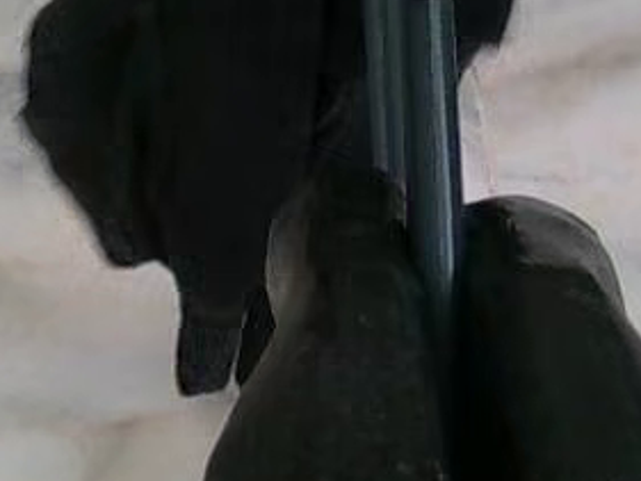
How much more depth does the point at (33, 258) have than the point at (420, 46)?
Answer:
approximately 79.0cm
How much more depth does the point at (23, 429) have than the point at (598, 272)?
Answer:
approximately 74.4cm
How much more depth does the point at (534, 62) have than the point at (7, 388)?
Answer:
approximately 16.8cm
Depth of the point at (532, 174) from the viewer?
Answer:
approximately 94.6cm
